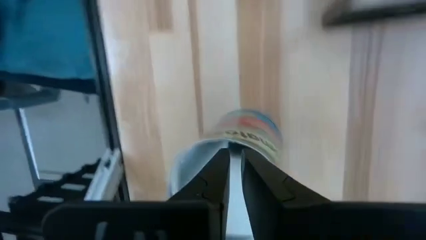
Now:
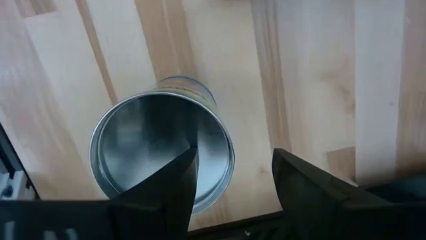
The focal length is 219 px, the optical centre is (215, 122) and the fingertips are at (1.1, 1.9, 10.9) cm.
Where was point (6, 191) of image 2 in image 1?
[106, 163]
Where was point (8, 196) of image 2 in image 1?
[107, 167]
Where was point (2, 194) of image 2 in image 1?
[104, 165]
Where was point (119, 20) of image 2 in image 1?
[220, 46]
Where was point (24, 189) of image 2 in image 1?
[118, 165]
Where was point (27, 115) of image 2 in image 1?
[133, 108]
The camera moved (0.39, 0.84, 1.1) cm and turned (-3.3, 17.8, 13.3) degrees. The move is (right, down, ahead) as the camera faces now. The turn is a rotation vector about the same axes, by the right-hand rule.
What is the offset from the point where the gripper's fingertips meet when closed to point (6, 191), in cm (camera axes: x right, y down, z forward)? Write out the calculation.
Match in image 1: (106, 163)
Lens distortion: small, but the point shifts too little to triangulate reliably
Depth by eye ≈ 19.0 cm
Right of the camera ≈ -18.4 cm
Down from the camera ≈ 6.1 cm
From the fingertips = (right, down, depth) - fingertips = (-18.4, 6.1, 19.0) - (1.1, 1.9, 10.9) = (-19.5, 4.2, 8.1) cm
If I closed now, would that point be between the fingertips? no
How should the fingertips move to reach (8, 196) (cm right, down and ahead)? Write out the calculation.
Match in image 1: (107, 167)
Lens distortion: small
With the camera's turn undone = (107, 167) rotated by (3.3, -17.8, -13.3) degrees = (23, 200)
Parallax in x = 23 - 8 = 15 px
Pixels from centre = 23 - 215 = -192 px
Depth = (focal length × move right - pixels from centre × move ahead) / parallax = (219 × 0.39 - (-192) × 1.1) / 15 = (85.41 - (-211.2)) / 15 = 296.61 / 15 = 19.8 cm
Right of the camera ≈ -18.9 cm
Down from the camera ≈ 6.7 cm
From the fingertips = (right, down, depth) - fingertips = (-18.9, 6.7, 19.8) - (1.1, 1.9, 10.9) = (-20.0, 4.8, 8.9) cm
If I closed now, would that point be between the fingertips? no
